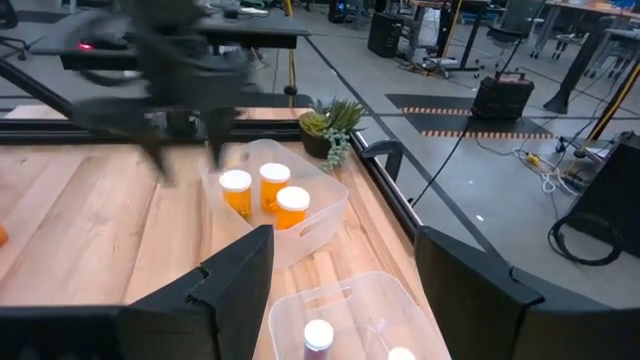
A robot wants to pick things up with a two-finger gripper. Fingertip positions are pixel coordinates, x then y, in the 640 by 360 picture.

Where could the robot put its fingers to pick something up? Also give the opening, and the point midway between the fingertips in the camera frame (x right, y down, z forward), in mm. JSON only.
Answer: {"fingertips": [[340, 276], [349, 301]], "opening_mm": 33, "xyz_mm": [30, 116, 354]}

